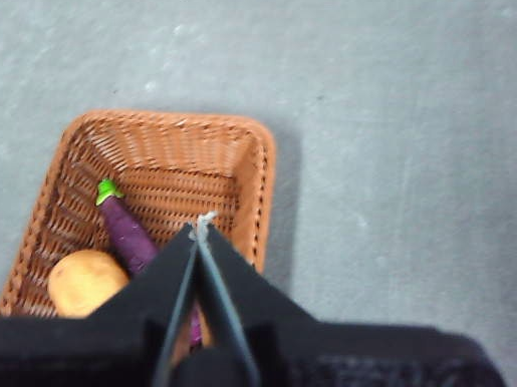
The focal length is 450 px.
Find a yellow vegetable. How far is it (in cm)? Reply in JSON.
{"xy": [87, 277], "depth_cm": 33.7}
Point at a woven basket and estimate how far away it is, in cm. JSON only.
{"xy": [179, 165], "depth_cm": 43.4}
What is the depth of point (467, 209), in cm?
38.6
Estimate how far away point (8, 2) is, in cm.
60.5
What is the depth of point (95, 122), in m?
0.416
